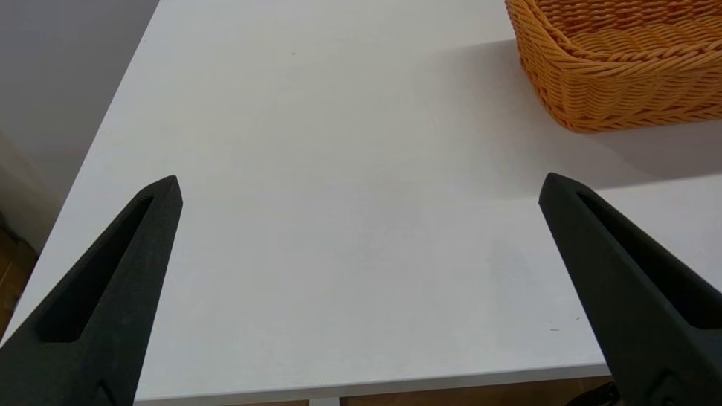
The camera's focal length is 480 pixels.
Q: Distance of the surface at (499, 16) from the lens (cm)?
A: 52.3 cm
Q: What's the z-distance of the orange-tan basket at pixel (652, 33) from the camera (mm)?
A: 470 mm
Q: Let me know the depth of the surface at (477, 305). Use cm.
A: 30.2 cm
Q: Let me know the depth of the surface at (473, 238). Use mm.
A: 335 mm
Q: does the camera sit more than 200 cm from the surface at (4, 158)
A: No
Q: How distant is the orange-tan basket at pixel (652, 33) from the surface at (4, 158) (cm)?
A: 104.0 cm
